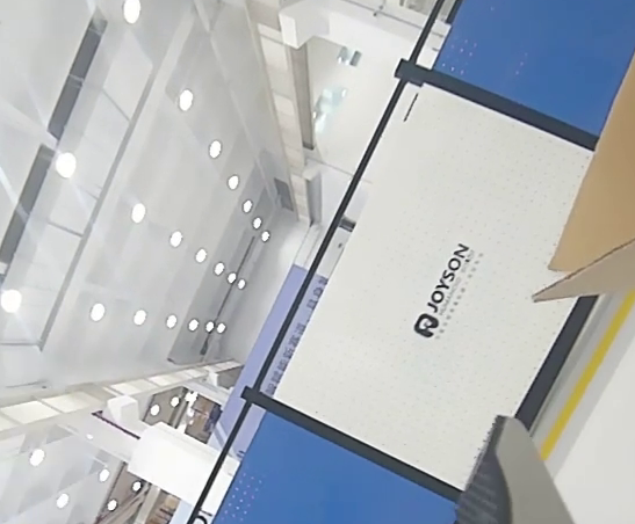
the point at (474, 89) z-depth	250.6 centimeters.
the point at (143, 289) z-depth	1203.6 centimeters.
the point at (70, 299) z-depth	1015.5 centimeters.
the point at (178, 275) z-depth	1281.4 centimeters.
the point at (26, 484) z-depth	908.0 centimeters.
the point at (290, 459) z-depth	229.7 centimeters.
